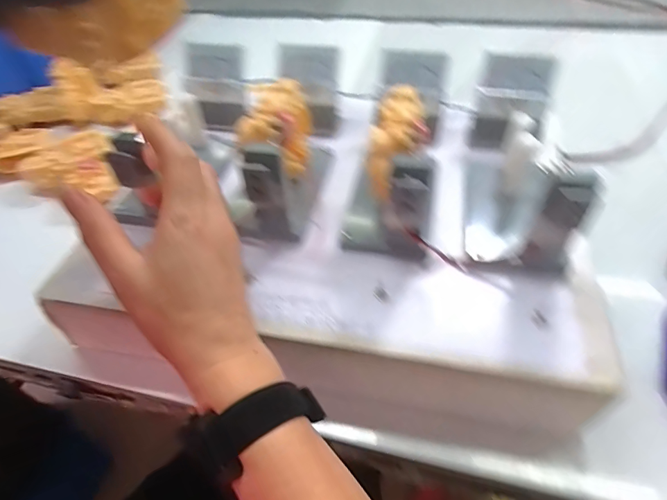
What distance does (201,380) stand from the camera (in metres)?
0.218

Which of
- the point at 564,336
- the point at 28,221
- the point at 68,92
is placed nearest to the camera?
the point at 564,336

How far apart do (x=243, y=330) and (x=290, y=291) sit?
0.215 feet

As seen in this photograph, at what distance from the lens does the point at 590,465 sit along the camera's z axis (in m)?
0.281

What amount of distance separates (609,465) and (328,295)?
0.217 m

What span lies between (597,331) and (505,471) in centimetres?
11.1

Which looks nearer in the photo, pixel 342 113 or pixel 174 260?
pixel 174 260

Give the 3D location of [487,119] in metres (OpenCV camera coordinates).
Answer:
(0.143, -0.121, 0.392)

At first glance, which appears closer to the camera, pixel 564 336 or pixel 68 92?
pixel 564 336

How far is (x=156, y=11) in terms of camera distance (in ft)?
0.817

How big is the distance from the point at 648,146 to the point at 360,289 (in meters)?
0.441

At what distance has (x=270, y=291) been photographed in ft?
0.984

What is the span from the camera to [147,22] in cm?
25.6

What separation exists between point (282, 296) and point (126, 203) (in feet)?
0.521

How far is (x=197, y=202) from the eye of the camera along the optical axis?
0.235 metres

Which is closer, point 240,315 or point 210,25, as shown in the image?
point 240,315

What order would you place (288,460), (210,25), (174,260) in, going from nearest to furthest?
1. (288,460)
2. (174,260)
3. (210,25)

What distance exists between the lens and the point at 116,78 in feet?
1.895

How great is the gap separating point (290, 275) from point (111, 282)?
12.0 centimetres

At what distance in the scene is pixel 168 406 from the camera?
0.325m

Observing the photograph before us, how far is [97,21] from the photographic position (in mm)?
237

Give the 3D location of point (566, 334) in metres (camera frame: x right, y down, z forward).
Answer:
(0.146, 0.053, 0.265)

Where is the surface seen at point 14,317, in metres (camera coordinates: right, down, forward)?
(-0.372, 0.079, 0.493)
